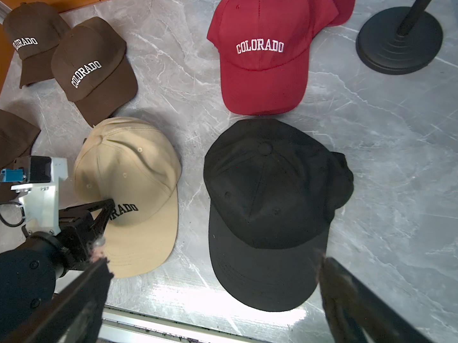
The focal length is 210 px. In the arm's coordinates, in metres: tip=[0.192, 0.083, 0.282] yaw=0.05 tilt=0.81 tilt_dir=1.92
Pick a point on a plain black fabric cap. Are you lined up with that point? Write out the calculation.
Plain black fabric cap: pixel (279, 183)
Spot straight below the gripper: (259, 238)
Offset right in the picture ≈ 0.028 m
Offset up in the picture ≈ 0.059 m
Picture right, in the arm's axes = (cos(yaw), sin(yaw)) = (cos(0.05), sin(0.05)) = (0.999, 0.050)
Picture up, in the arm's axes = (-sin(yaw), cos(yaw)) = (-0.050, 0.999)
Move = offset right × picture right + offset up × picture up = 0.028 × (0.999, 0.050) + 0.059 × (-0.050, 0.999) = (0.025, 0.060) m
New position = tip + move = (0.192, 0.083) + (0.025, 0.060) = (0.217, 0.143) m
Length of the move = √(0.025² + 0.060²) = 0.065 m
Lined up (within 0.02 m)? 0.065 ≥ 0.02, so no
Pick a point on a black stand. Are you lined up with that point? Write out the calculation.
Black stand: pixel (398, 43)
Spot straight below the gripper: (259, 238)
Offset right in the picture ≈ 0.225 m
Offset up in the picture ≈ 0.274 m
Picture right, in the arm's axes = (cos(yaw), sin(yaw)) = (cos(0.05), sin(0.05)) = (0.999, 0.050)
Picture up, in the arm's axes = (-sin(yaw), cos(yaw)) = (-0.050, 0.999)
Move = offset right × picture right + offset up × picture up = 0.225 × (0.999, 0.050) + 0.274 × (-0.050, 0.999) = (0.211, 0.285) m
New position = tip + move = (0.192, 0.083) + (0.211, 0.285) = (0.403, 0.368) m
Length of the move = √(0.211² + 0.285²) = 0.355 m
Lined up (within 0.02 m)? 0.355 ≥ 0.02, so no
